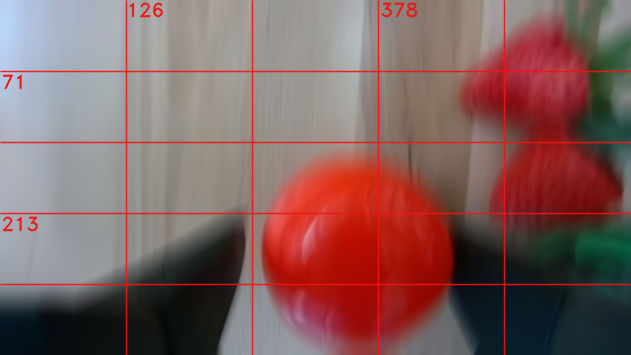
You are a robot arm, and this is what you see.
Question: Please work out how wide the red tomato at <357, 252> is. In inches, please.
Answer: About 2.0 inches across.

